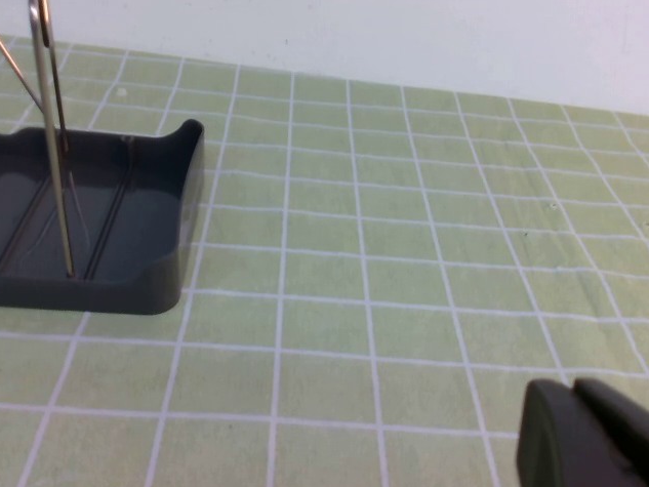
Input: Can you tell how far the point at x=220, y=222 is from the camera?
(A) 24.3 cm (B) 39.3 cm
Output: (B)
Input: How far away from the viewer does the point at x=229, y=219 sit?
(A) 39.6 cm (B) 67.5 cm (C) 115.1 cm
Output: (A)
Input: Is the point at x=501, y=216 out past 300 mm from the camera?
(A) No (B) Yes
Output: (B)
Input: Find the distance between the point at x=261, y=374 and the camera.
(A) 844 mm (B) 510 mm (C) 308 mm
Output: (C)
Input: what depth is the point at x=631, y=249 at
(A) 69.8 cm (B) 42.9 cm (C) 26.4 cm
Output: (B)
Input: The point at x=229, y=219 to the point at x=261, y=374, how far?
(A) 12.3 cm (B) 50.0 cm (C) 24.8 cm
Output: (A)
